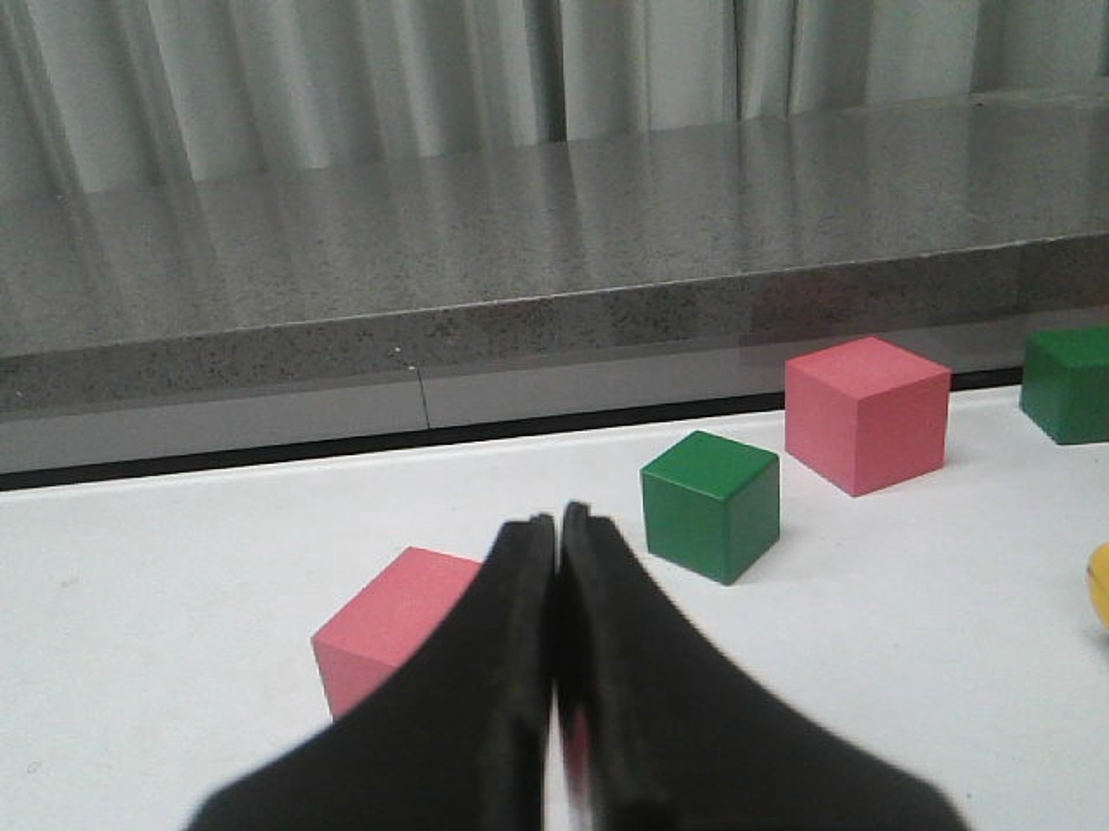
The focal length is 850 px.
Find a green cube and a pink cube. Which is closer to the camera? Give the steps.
Green cube: at (711, 489), depth ≈ 39.1 cm
Pink cube: at (863, 399), depth ≈ 43.4 cm
Compare the depths: 39.1 < 43.4
Answer: green cube
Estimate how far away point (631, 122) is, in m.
1.14
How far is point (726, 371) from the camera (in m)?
0.56
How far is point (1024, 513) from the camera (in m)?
0.43
